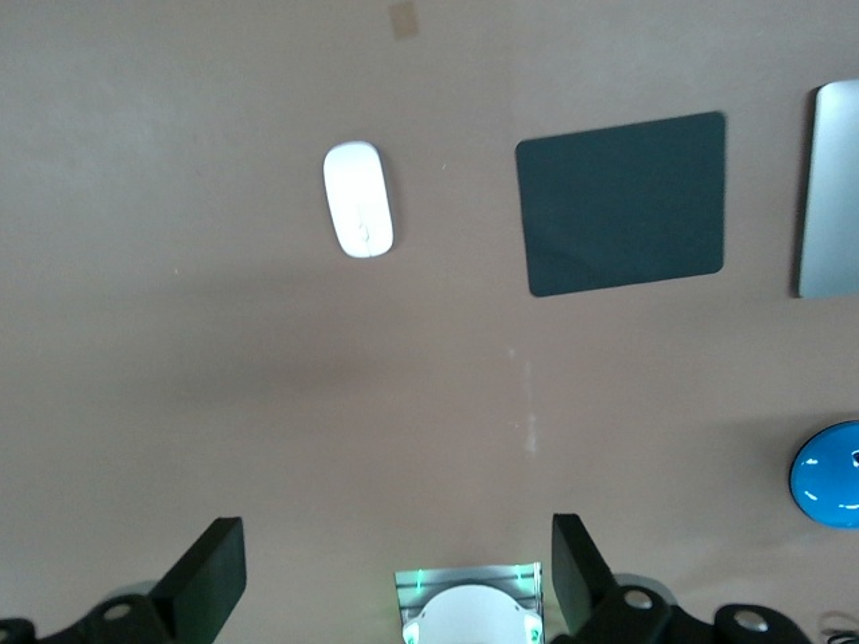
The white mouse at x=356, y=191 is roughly 5.9 centimeters across.
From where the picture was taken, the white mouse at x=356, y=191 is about 51.9 centimeters away.
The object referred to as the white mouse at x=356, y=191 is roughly 11.4 centimeters long.
